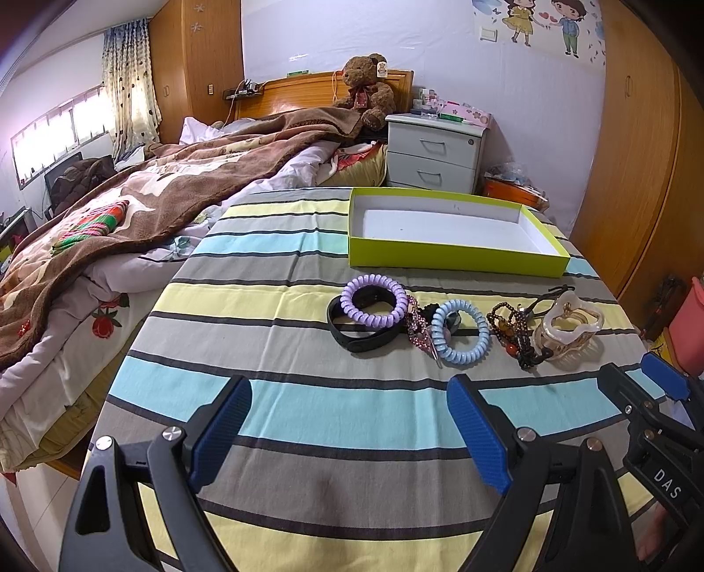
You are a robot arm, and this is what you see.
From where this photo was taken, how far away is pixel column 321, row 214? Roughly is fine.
It's about 37cm away.

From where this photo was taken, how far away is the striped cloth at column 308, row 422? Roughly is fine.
16cm, roughly.

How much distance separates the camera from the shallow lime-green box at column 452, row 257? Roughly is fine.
Close to 26cm.

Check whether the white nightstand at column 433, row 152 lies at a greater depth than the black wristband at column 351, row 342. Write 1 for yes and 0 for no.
1

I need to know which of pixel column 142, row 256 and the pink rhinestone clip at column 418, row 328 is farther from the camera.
Pixel column 142, row 256 is deeper.

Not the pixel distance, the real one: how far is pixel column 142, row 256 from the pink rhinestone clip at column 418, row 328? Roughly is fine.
Straight line: 51cm.

